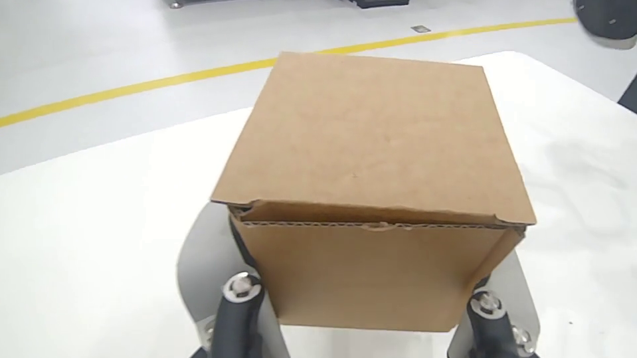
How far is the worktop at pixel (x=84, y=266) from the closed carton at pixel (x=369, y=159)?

23.4 centimetres

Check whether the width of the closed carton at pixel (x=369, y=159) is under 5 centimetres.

no

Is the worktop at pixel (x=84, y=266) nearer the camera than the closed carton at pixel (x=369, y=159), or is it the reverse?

the closed carton

